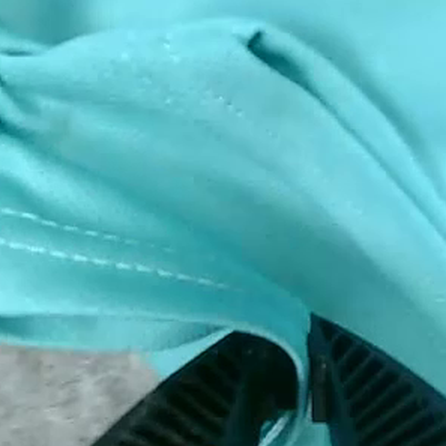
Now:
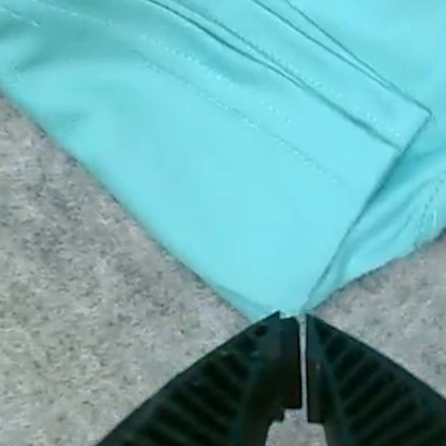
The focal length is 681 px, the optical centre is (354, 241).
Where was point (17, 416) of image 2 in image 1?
out of view
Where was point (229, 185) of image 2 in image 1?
hidden
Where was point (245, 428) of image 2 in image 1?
on the gripper
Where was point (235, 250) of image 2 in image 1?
hidden
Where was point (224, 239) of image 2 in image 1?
hidden
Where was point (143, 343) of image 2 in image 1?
out of view
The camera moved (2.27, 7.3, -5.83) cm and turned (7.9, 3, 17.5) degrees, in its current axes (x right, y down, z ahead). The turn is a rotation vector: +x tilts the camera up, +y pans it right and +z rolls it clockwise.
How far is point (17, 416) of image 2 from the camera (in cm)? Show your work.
Match in image 1: out of view, so can't triangulate
Depth ≈ 24.2 cm
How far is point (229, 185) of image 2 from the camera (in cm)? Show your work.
Match in image 1: hidden, so can't triangulate
Depth ≈ 21.9 cm
